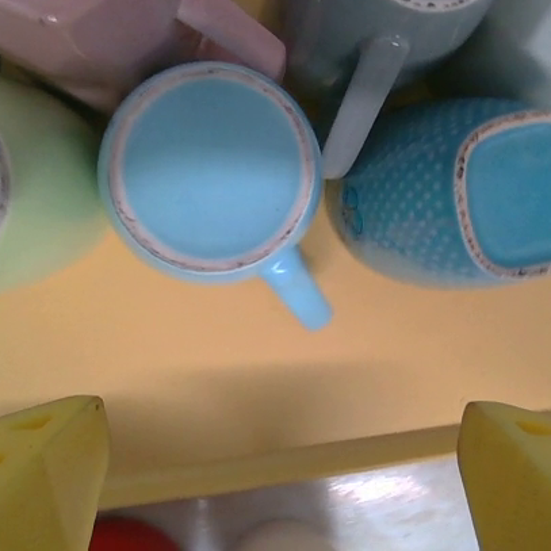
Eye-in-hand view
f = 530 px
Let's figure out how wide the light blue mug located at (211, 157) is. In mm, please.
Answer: My estimate is 61 millimeters.
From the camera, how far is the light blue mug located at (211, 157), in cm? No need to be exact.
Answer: Roughly 15 centimeters from the viewpoint.
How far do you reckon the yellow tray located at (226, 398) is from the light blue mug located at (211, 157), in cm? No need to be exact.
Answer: Best guess: 15 centimeters.
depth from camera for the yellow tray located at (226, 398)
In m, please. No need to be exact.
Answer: Roughly 0.26 meters.
